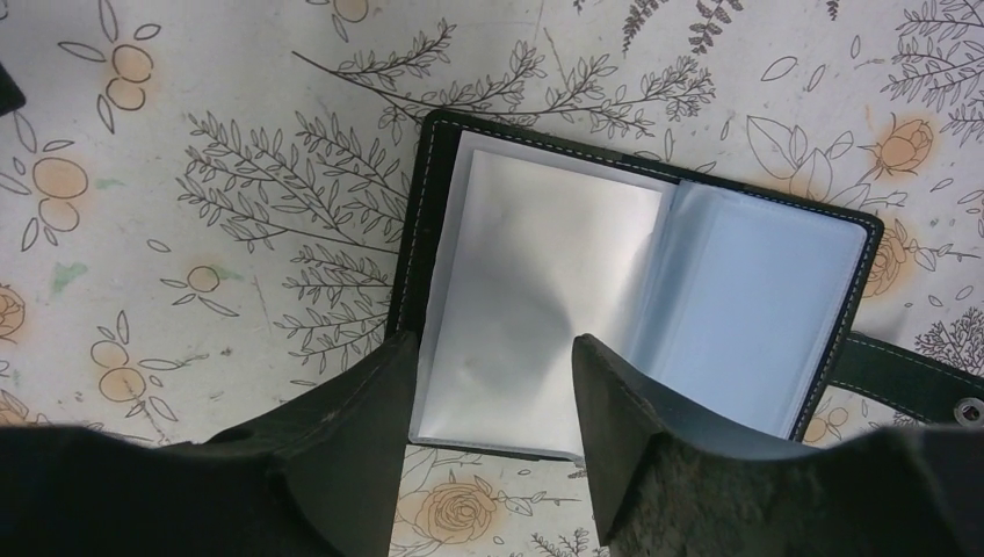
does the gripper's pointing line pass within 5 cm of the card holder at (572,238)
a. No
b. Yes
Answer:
b
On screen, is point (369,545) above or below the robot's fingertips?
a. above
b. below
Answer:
b
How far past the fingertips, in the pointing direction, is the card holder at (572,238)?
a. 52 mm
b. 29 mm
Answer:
b
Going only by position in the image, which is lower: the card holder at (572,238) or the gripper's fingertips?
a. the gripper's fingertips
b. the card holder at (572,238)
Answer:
a
